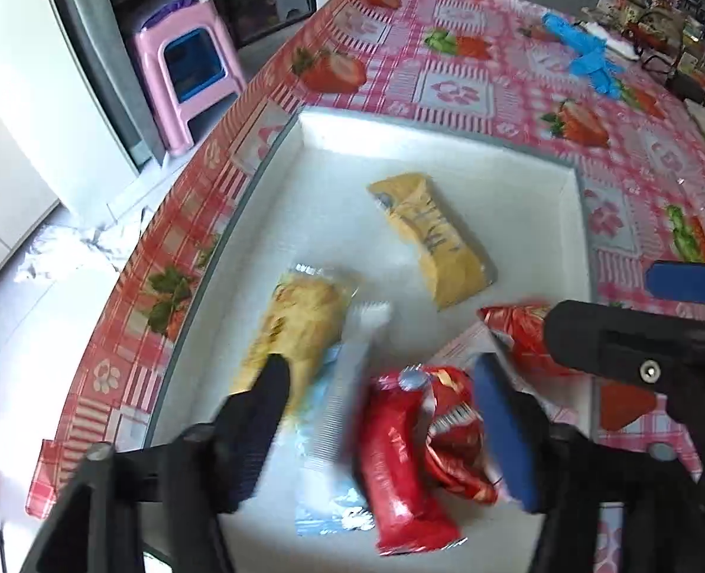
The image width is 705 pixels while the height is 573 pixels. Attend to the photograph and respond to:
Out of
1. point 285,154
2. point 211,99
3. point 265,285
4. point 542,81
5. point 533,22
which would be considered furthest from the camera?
point 211,99

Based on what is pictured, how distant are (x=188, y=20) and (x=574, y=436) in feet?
3.900

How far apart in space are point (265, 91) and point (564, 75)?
34.0 centimetres

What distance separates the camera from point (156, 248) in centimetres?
18.0

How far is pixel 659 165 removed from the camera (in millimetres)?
256

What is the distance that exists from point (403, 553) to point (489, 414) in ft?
0.344

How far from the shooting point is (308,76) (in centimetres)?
29.1

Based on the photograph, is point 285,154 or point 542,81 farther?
point 542,81

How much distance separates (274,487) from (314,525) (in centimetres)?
2.8

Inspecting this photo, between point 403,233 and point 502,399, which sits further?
point 403,233

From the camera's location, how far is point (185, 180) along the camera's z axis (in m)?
0.193

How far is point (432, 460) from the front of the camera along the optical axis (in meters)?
0.132

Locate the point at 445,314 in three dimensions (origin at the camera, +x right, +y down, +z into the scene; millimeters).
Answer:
(51, 16, 197)

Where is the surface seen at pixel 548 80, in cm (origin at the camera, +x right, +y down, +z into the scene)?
(21.5, -23.0, 31.5)

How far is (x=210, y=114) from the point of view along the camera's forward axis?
109.3 cm

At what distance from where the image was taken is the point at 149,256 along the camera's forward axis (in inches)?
6.90

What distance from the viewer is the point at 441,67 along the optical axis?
323 millimetres

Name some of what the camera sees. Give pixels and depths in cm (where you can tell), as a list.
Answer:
- red bar [396,469]: 14.2 cm
- clear-and-blue packet [331,434]
- yellow bar [301,327]: 17.8 cm
- white tray [508,162]: 22.4 cm
- crumpled red wrapper [461,446]: 13.6 cm
- desk [461,91]: 30.1 cm
